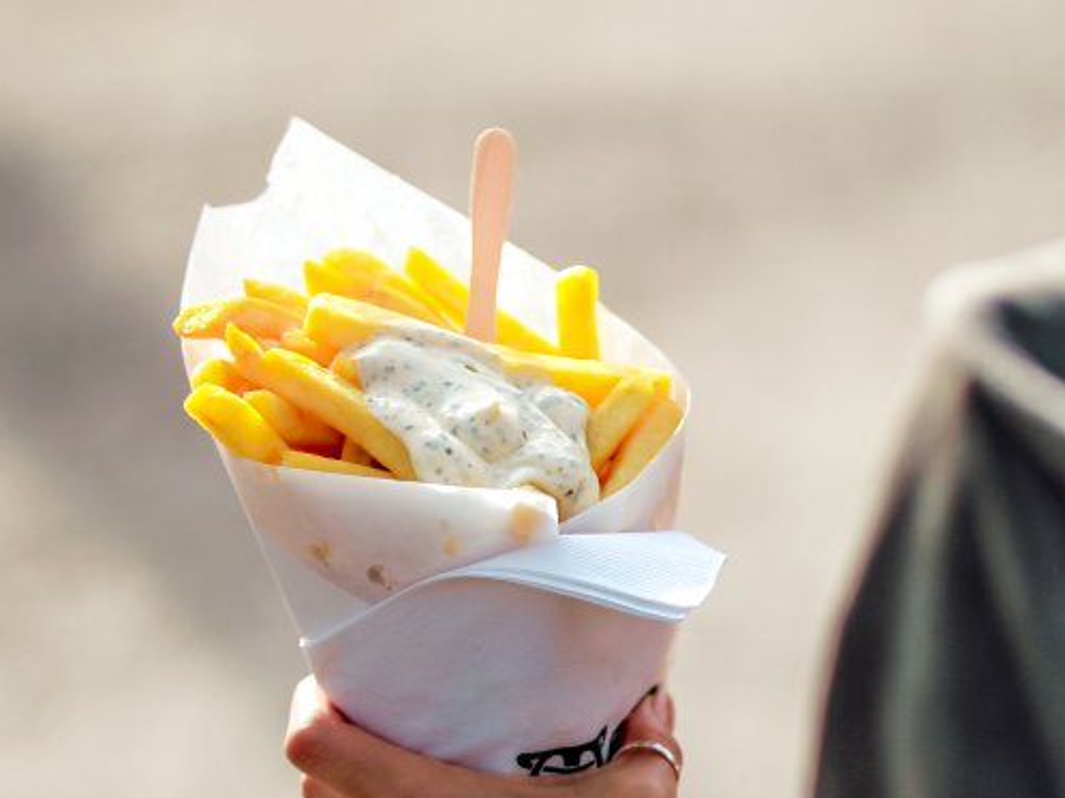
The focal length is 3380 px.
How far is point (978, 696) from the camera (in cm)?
50.6
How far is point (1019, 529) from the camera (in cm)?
49.8
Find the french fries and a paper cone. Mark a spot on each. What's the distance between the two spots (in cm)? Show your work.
French fries: pixel (375, 300), depth: about 84.6 cm
Paper cone: pixel (452, 559), depth: about 79.1 cm
Difference across the image: about 7.0 cm
Depth difference = 84.6 - 79.1 = 5.5 cm
Total distance = sqrt(difference across the image^2 + depth difference^2) = sqrt(7.0^2 + 5.5^2) = 8.9 cm
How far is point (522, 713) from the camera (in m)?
0.808
